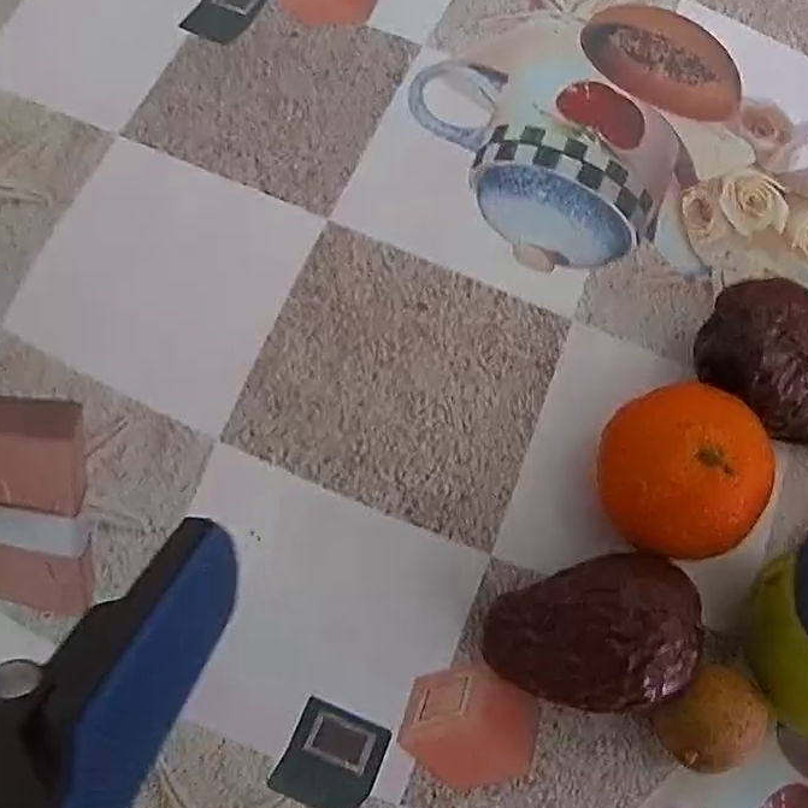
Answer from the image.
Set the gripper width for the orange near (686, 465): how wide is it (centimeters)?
About 3.8 centimeters.
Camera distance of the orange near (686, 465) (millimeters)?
About 143 millimeters.
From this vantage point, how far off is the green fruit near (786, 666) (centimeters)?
About 13.6 centimeters.
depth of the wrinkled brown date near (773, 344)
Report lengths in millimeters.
About 157 millimeters.
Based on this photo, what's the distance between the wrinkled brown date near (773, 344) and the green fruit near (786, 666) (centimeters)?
About 7.1 centimeters.
